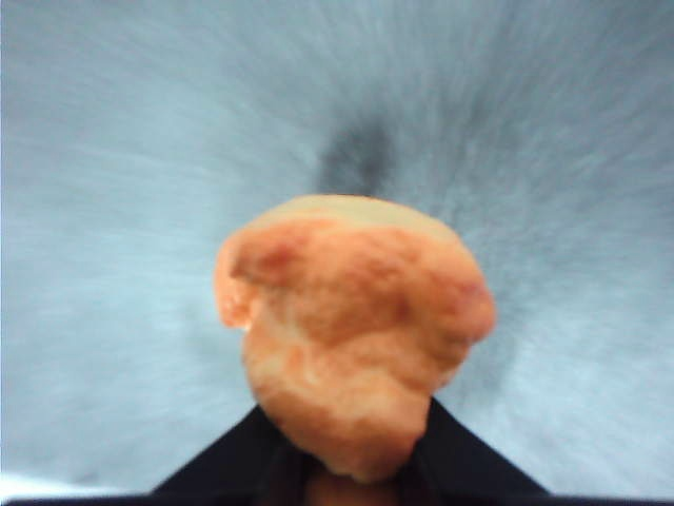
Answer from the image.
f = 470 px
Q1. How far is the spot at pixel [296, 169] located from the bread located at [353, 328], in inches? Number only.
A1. 2.8

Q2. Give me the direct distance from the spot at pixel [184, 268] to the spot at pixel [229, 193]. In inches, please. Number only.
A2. 1.2

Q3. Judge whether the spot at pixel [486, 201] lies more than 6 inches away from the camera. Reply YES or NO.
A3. NO

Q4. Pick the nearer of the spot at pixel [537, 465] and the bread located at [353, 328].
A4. bread located at [353, 328]

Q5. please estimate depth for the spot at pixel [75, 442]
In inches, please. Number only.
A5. 7.3

